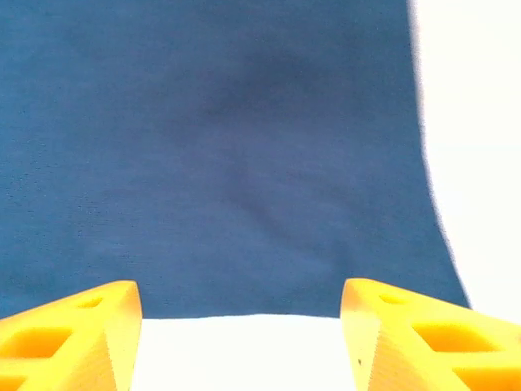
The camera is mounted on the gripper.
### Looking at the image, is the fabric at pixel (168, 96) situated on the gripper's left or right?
left

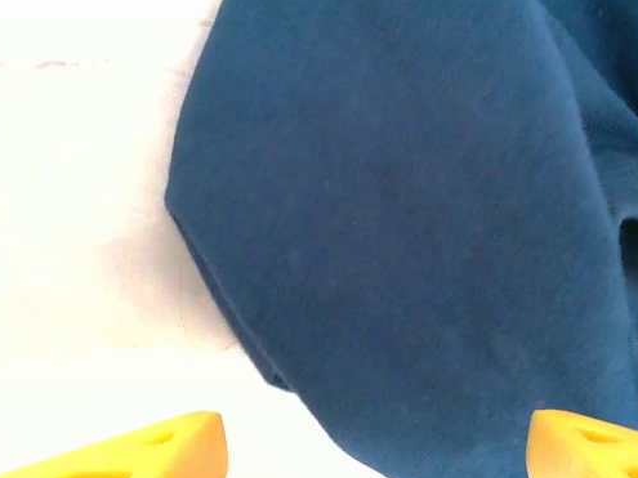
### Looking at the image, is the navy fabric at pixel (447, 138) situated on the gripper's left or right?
right

